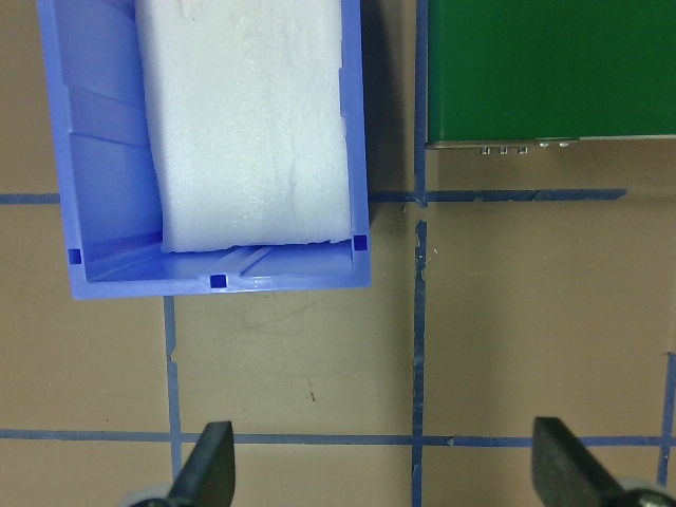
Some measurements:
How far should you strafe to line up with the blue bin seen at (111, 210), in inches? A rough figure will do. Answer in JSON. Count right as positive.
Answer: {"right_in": -7}
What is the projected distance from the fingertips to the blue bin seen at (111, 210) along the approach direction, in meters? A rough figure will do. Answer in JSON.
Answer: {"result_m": 0.20}
